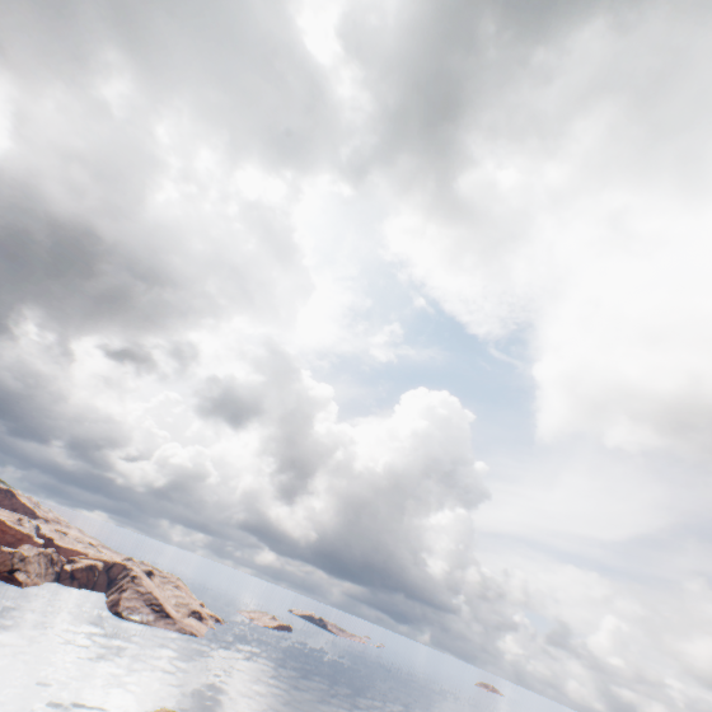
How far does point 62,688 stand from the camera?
239 feet

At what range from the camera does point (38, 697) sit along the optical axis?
67341 millimetres

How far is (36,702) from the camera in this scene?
65.7 meters

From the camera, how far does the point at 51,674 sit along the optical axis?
2996 inches

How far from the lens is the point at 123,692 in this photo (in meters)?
79.5

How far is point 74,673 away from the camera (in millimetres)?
79825

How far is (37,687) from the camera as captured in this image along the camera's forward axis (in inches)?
2763

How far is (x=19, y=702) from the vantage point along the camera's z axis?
6411 centimetres

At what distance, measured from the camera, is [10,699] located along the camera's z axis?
6391 centimetres
